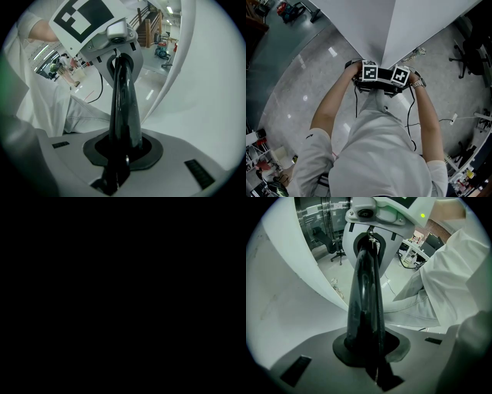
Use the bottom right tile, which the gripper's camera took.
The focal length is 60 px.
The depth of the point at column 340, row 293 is 1.0 m.
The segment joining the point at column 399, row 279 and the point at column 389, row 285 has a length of 0.4 m.
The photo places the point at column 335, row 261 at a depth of 1.4 m.
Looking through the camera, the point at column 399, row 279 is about 1.4 m away.
